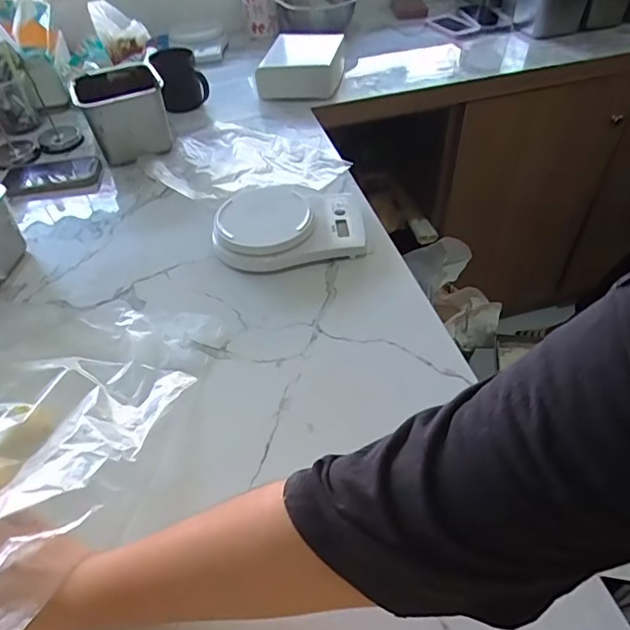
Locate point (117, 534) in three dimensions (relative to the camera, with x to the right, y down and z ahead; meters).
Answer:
(-0.154, 0.171, 0.375)

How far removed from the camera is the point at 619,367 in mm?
182

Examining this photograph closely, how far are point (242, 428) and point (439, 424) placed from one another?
24.1 centimetres

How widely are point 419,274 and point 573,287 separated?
70.9 centimetres

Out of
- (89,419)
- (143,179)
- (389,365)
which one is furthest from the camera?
(143,179)

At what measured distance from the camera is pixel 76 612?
318 millimetres

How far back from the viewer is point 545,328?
55.91 inches

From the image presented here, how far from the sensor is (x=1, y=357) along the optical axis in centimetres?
51.8

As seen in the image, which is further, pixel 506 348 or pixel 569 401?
pixel 506 348

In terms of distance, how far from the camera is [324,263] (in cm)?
58.7

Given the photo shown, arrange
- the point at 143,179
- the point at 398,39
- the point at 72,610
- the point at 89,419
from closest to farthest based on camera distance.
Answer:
the point at 72,610 → the point at 89,419 → the point at 143,179 → the point at 398,39

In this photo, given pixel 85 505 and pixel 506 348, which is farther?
pixel 506 348

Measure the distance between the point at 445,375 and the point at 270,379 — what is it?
173 mm

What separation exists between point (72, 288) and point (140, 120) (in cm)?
31.4

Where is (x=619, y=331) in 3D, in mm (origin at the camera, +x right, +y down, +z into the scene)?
(118, 7, 187)

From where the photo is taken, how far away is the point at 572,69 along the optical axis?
97.0cm

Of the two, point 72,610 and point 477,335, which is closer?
point 72,610

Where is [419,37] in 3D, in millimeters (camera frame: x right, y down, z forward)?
(291, -770, 1338)

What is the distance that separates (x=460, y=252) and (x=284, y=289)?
52.7 cm

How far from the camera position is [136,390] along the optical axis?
479mm

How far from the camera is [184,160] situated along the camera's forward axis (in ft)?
2.583

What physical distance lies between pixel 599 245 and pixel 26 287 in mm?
1355

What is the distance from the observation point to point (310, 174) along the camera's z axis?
0.735 metres
